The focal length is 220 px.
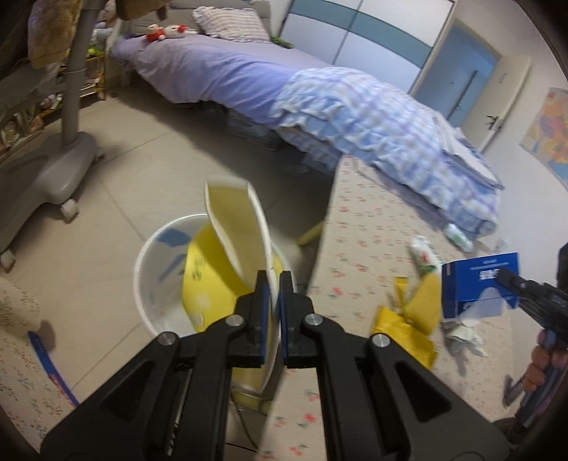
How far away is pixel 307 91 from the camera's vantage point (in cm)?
48.7

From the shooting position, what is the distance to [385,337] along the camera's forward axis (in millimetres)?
64

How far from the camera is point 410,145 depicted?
1.398 feet

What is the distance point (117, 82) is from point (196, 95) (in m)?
0.982

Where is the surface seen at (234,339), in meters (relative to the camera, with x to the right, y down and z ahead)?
(-0.015, 0.043, 0.071)

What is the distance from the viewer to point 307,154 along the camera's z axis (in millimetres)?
953

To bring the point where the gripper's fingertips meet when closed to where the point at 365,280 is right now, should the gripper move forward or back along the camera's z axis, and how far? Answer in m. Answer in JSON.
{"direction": "forward", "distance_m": 0.149}

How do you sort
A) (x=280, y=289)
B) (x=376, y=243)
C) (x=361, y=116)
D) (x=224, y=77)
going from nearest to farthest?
(x=280, y=289)
(x=376, y=243)
(x=361, y=116)
(x=224, y=77)

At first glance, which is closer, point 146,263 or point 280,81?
point 146,263

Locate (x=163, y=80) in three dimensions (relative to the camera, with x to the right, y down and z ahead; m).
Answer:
(-0.528, -0.674, 0.768)

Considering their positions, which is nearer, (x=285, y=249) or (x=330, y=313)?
(x=330, y=313)

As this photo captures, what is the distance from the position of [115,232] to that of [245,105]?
1.876ft

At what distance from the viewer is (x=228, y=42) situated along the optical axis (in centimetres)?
88.2

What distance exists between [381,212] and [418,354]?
0.273 meters

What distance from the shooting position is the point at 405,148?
1.407 feet

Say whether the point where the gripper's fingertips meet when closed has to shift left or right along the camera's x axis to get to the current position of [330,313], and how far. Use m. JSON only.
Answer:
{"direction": "right", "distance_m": 0.064}

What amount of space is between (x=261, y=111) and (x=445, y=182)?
572mm

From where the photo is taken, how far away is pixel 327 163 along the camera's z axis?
0.624 m

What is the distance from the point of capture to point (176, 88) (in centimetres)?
76.7

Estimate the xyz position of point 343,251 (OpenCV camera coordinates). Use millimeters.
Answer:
(96, 40, 299)

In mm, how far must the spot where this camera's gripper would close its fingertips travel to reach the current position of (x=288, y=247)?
544

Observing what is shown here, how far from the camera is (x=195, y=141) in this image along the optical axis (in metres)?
0.860

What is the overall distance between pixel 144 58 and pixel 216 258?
1.216 metres

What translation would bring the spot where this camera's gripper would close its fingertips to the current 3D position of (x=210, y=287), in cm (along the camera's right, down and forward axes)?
(-4.6, 1.1, 1.7)

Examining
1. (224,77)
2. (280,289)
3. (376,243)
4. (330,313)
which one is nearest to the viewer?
(280,289)

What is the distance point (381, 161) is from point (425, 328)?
37.5cm

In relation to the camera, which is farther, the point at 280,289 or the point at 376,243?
the point at 376,243
